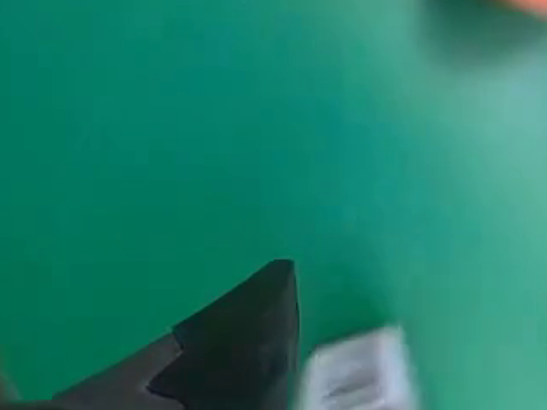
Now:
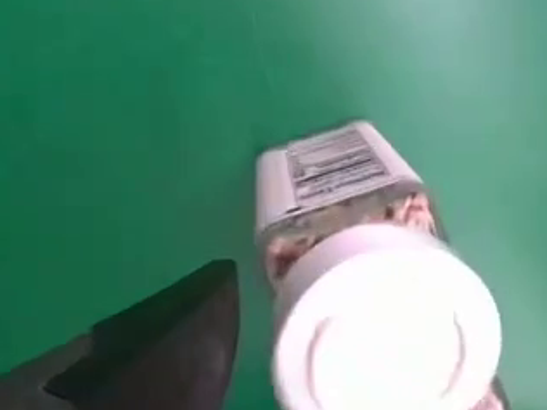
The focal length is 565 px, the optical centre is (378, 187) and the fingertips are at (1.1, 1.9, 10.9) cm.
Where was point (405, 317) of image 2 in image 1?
out of view
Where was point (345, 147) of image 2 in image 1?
[361, 363]
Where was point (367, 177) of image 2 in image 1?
[366, 401]
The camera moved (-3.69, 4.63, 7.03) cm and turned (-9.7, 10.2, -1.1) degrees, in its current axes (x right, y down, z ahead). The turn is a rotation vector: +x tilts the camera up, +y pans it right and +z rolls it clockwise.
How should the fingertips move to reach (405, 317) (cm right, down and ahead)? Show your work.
Same point in image 1: out of view, so can't triangulate
Depth by eye: about 11.1 cm
Right of the camera = (x - centre x) * depth / focal length = (405 - 378) * 11.1 / 565 = 0.5 cm
Down from the camera = (y - centre y) * depth / focal length = (317 - 187) * 11.1 / 565 = 2.6 cm
From the fingertips = (right, down, depth) - fingertips = (0.5, 2.6, 11.1) - (1.1, 1.9, 10.9) = (-0.6, 0.7, 0.2) cm
Would closing now pinch that exact spot? yes
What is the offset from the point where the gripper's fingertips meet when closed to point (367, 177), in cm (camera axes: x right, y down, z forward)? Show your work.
Same point in image 1: (366, 401)
Lens distortion: small
Corrected for the turn = (366, 401) rotated by (9.7, -10.2, 1.1) degrees = (264, 299)
Shift in y = 299 - 177 = 122 px
Pixels from centre = 299 - 187 = 112 px
Depth = (focal length * move down - pixels from centre * move ahead) / shift = (565 * 4.63 - 112 * 7.03) / 122 = (2615.95 - 787.36) / 122 = 1828.59 / 122 = 15.0 cm
Right of the camera = (x - centre x) * depth / focal length = (367 - 378) * 15.0 / 565 = -0.3 cm
Down from the camera = (y - centre y) * depth / focal length = (177 - 187) * 15.0 / 565 = -0.3 cm
From the fingertips = (right, down, depth) - fingertips = (-0.3, -0.3, 15.0) - (1.1, 1.9, 10.9) = (-1.4, -2.2, 4.1) cm
Would closing now pinch that exact spot? no
